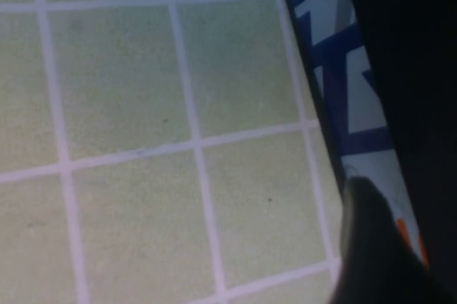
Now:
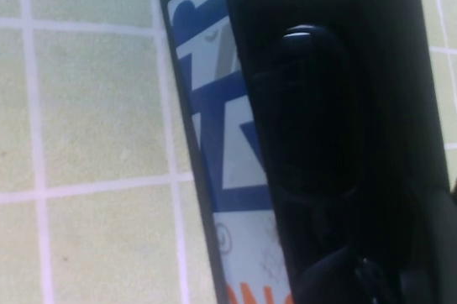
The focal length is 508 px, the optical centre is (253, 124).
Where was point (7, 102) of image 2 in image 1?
[163, 68]
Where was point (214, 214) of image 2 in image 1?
[342, 157]
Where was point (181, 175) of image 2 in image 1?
[309, 121]
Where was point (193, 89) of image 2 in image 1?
[314, 44]
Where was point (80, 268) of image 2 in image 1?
[234, 204]
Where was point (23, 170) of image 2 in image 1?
[182, 124]
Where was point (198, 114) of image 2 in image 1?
[320, 67]
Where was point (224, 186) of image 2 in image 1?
[350, 131]
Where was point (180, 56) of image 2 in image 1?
[298, 15]
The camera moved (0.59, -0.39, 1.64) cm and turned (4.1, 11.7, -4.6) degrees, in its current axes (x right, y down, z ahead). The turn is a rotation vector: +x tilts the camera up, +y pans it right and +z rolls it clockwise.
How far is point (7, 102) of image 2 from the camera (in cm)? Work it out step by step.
Same point in image 1: (163, 68)
Lens distortion: small
With the camera's turn undone = (163, 68) rotated by (-4.1, -11.7, 4.6) degrees = (55, 91)
Parallax in x = 55 - 7 = 48 px
Pixels from centre = 55 - 253 = -198 px
Depth = (focal length × move right - pixels from centre × move ahead) / parallax = (508 × 0.59 - (-198) × 1.64) / 48 = (299.72 - (-324.72)) / 48 = 624.44 / 48 = 13.0 cm
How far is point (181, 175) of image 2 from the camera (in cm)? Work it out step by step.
Same point in image 1: (309, 121)
Lens distortion: small
With the camera's turn undone = (309, 121) rotated by (-4.1, -11.7, 4.6) degrees = (204, 158)
Parallax in x = 204 - 181 = 23 px
Pixels from centre = 204 - 253 = -49 px
Depth = (focal length × move right - pixels from centre × move ahead) / parallax = (508 × 0.59 - (-49) × 1.64) / 23 = (299.72 - (-80.36)) / 23 = 380.08 / 23 = 16.5 cm
